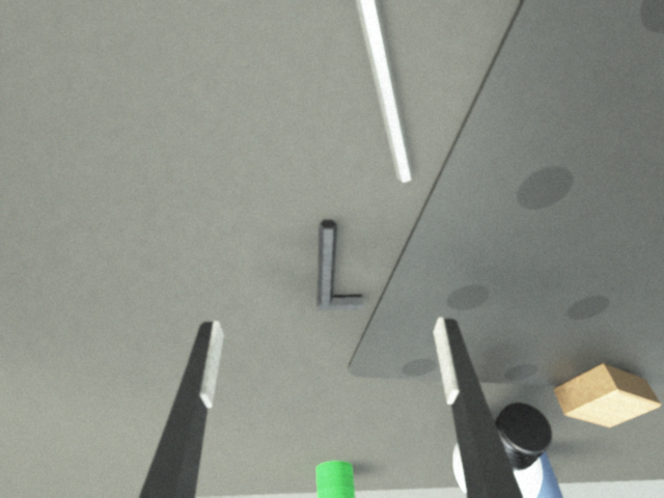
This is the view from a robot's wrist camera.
Can you measure the cylinder seen at (335,479) to the bulb seen at (520,445), in mm? Digits only.
140
From this vantage point, how far off is the block seen at (606,395), in mm? Digits only.
217
Depth reading at the cylinder seen at (335,479), in mm? Digits only.
300
